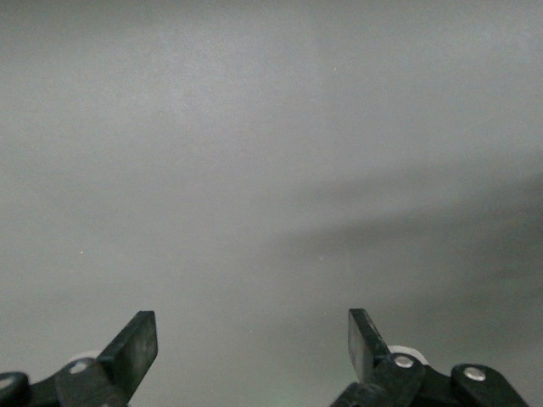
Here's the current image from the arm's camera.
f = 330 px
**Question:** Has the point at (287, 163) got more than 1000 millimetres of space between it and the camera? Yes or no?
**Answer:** no

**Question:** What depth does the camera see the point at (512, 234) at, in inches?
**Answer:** 20.7 inches

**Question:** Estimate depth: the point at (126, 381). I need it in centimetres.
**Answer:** 12.5 centimetres

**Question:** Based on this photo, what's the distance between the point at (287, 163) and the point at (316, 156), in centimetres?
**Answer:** 4.6 centimetres

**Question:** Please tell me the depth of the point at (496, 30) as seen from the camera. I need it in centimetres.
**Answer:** 45.0 centimetres

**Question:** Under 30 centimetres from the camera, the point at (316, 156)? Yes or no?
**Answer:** no

